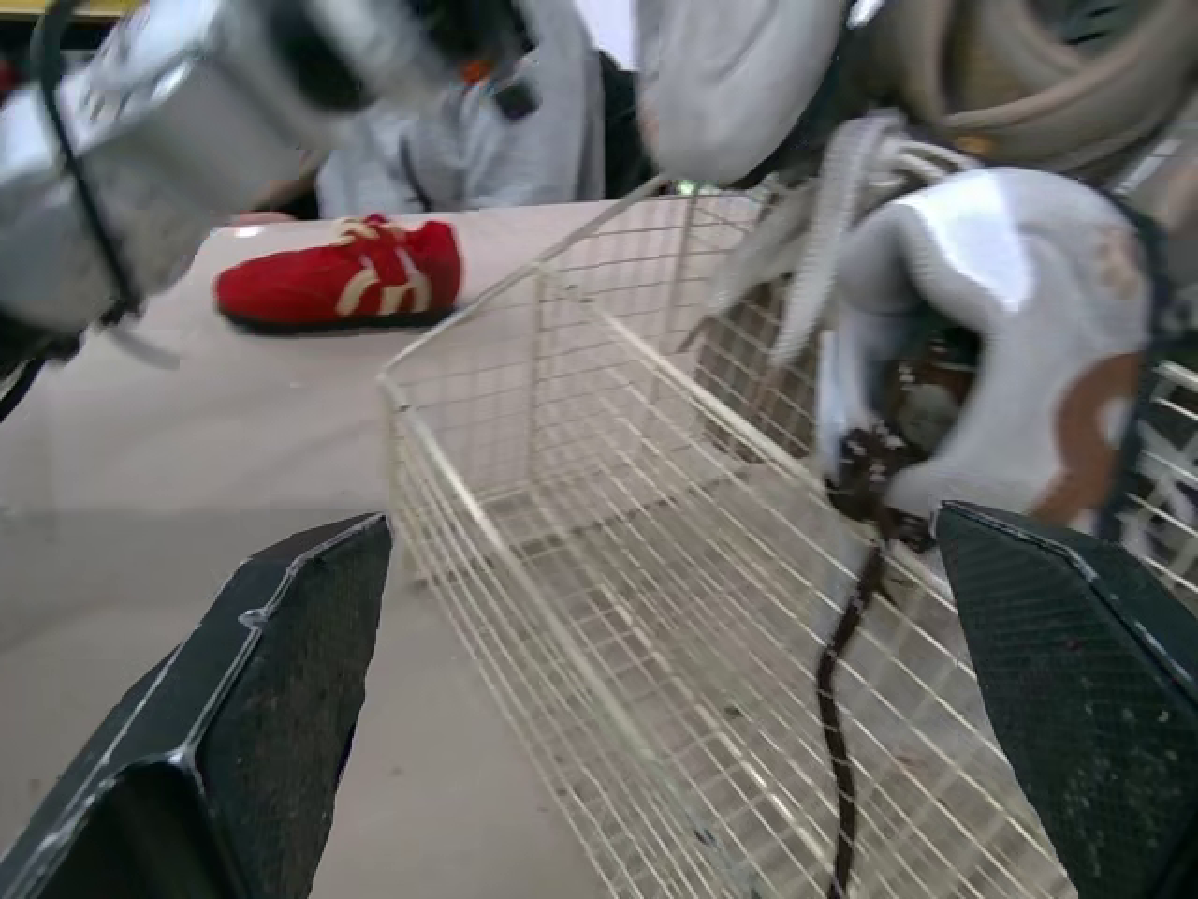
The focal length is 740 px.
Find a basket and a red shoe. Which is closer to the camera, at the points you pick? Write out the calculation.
Basket: pixel (639, 575), depth ≈ 34.3 cm
Red shoe: pixel (384, 276), depth ≈ 48.8 cm
Depths: 34.3 < 48.8
Answer: basket
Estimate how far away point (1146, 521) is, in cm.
18.6
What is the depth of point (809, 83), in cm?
20.3
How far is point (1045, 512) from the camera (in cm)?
14.9
